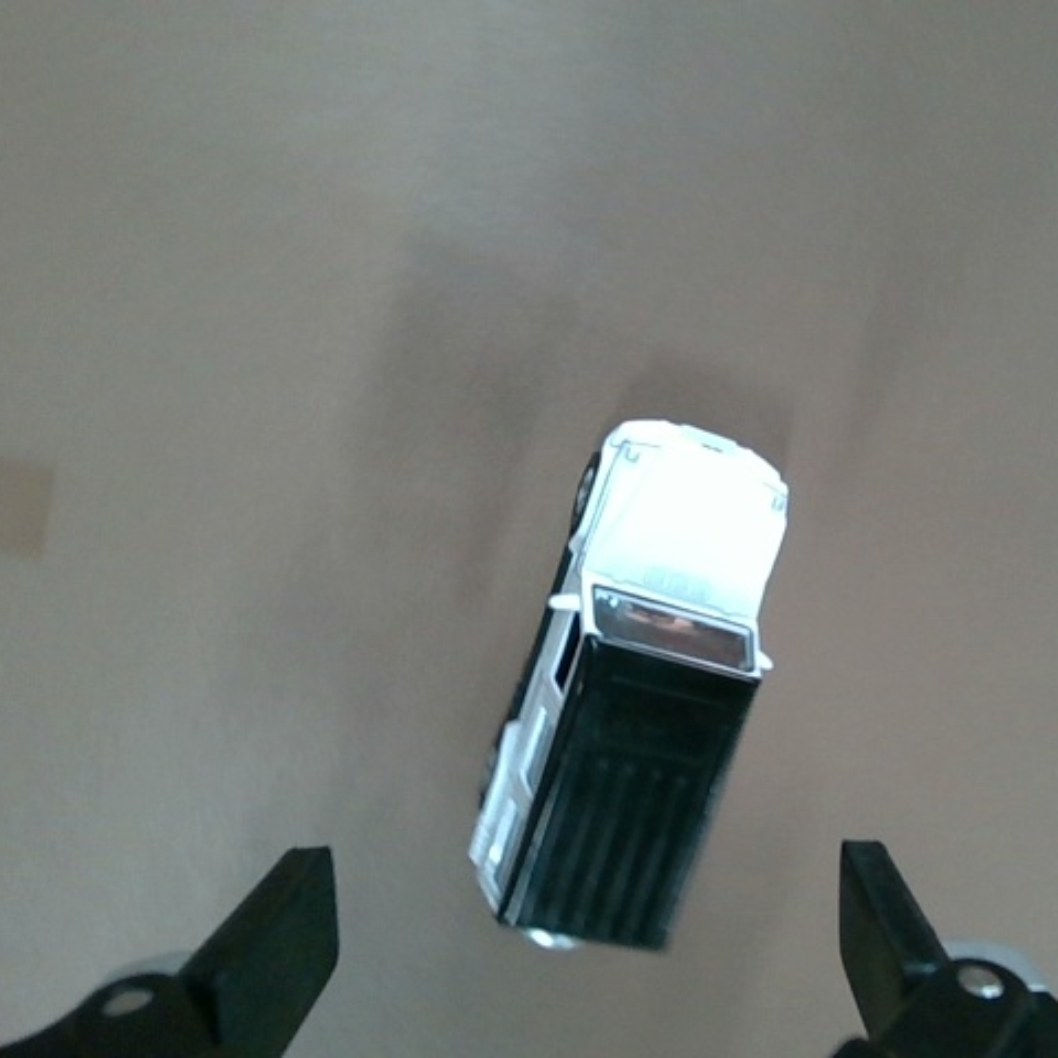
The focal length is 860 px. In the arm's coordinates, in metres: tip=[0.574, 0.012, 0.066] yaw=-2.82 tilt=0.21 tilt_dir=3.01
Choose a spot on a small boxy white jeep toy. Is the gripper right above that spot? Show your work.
Small boxy white jeep toy: pixel (635, 695)
Spot straight below the gripper: (579, 805)
Offset right in the picture: about 0.013 m
Offset up in the picture: about 0.025 m
Picture right, in the arm's axes = (cos(yaw), sin(yaw)) = (cos(-2.82), sin(-2.82)) = (-0.949, -0.316)
Picture up, in the arm's axes = (-sin(yaw), cos(yaw)) = (0.316, -0.949)
Move = offset right * picture right + offset up * picture up = 0.013 * (-0.949, -0.316) + 0.025 * (0.316, -0.949) = (-0.004, -0.028) m
Goal = tip + move = (0.574, 0.012) + (-0.004, -0.028) = (0.570, -0.016) m
Length of the move = sqrt((-0.004)^2 + (-0.028)^2) = 0.028 m
Lined up (within 0.02 m)? 0.028 >= 0.02, so no
